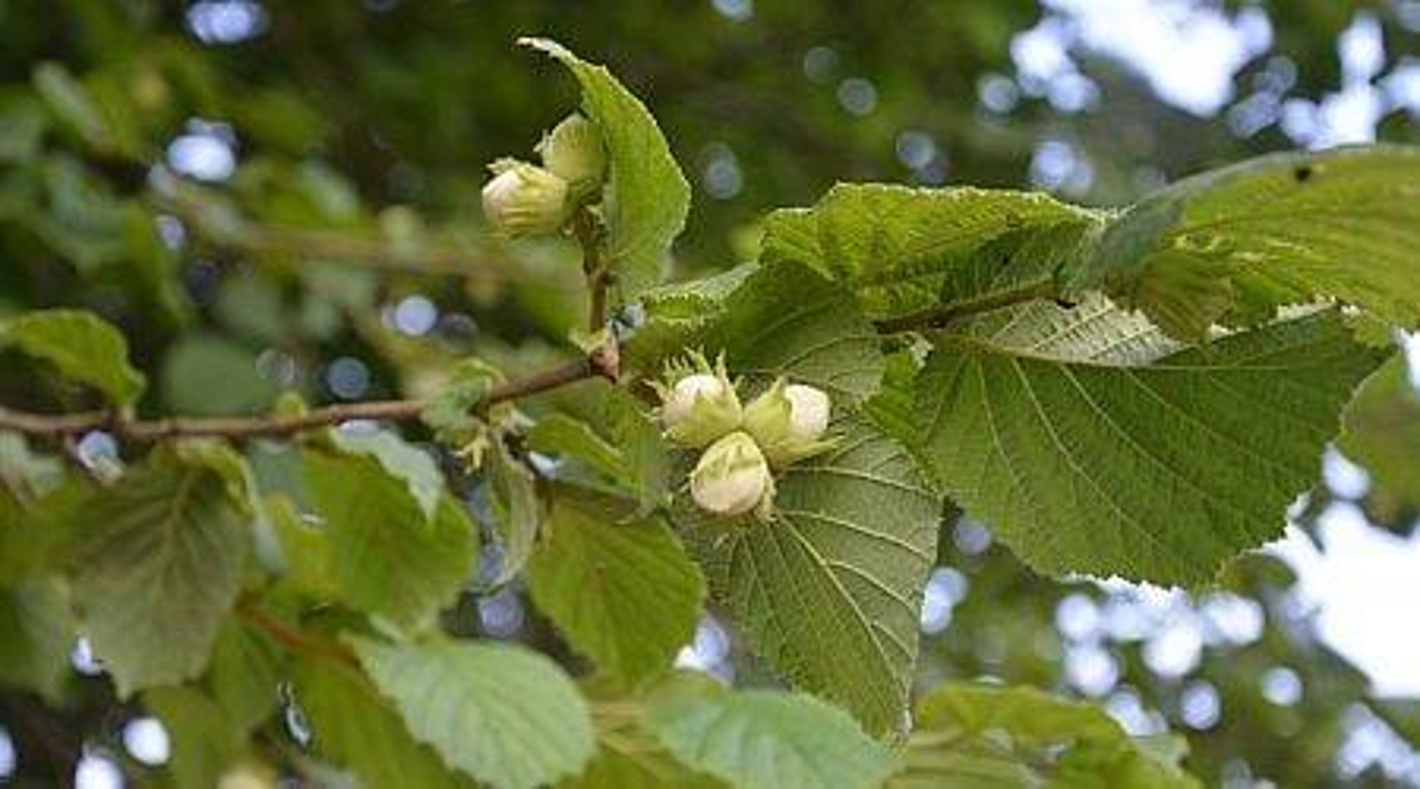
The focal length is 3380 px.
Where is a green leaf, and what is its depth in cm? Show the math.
Pixel: (1134, 437)
Endpoints: (926, 443), (1336, 427)
Size in pixels = √((1336 - 926)² + (443 - 427)²) = 410 px
Physical size ≈ 8.0 cm
Distance = focal length × physical size / size in pixels = 3380 × 8.0 / 410 = 66.0 cm
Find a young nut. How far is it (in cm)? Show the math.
Pixel: (790, 421)
Endpoints: (749, 430), (828, 415)
Size in pixels = √((828 - 749)² + (430 - 415)²) = 80 px
Physical size ≈ 1.5 cm
Distance = focal length × physical size / size in pixels = 3380 × 1.5 / 80 = 63.4 cm
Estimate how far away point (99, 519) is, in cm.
88.9
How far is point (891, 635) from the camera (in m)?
0.668
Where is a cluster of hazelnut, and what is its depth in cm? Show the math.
Pixel: (739, 433)
Endpoints: (661, 396), (812, 456)
Size in pixels = √((812 - 661)² + (456 - 396)²) = 162 px
Physical size ≈ 3.1 cm
Distance = focal length × physical size / size in pixels = 3380 × 3.1 / 162 = 64.7 cm
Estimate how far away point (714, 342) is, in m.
0.662
